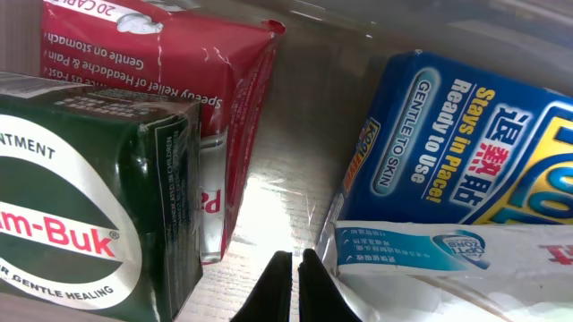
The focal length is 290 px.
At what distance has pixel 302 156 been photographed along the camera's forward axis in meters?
0.132

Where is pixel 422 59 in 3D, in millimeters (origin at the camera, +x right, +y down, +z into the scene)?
(41, -31, 88)

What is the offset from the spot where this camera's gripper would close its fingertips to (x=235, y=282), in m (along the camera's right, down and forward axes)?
(-0.027, 0.032, 0.062)

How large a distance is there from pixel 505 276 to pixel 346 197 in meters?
0.052

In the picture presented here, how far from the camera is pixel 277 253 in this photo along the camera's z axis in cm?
8.9

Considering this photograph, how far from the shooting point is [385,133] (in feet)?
0.317

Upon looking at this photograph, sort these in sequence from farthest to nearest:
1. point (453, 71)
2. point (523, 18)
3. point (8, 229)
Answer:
point (523, 18) > point (453, 71) > point (8, 229)

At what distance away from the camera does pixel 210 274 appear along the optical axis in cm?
15.6

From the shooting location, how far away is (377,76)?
0.392 feet

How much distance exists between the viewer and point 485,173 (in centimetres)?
9.9

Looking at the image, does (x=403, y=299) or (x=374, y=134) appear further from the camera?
(x=374, y=134)

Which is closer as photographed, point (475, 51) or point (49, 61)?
point (49, 61)

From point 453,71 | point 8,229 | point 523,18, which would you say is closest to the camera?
point 8,229

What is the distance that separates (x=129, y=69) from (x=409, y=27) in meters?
0.102

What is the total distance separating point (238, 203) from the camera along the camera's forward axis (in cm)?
13.2

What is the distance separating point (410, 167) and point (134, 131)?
0.084m

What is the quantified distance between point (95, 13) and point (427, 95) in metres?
0.099

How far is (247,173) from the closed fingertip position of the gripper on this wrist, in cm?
5.1

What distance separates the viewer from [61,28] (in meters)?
0.080

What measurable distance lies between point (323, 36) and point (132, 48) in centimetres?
7.1

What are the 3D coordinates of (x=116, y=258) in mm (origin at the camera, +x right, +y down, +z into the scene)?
(-39, 22, 65)

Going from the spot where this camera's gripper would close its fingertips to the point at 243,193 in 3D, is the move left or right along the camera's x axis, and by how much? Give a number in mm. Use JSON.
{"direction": "left", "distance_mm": 20}

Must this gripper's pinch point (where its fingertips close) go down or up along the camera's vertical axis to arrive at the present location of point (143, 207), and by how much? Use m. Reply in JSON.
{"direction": "up", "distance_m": 0.024}

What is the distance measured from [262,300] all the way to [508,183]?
0.093 metres

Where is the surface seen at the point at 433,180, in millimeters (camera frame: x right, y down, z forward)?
(50, 6, 100)

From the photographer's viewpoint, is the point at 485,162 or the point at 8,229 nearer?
the point at 8,229

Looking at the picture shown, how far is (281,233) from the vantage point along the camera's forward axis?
146 millimetres
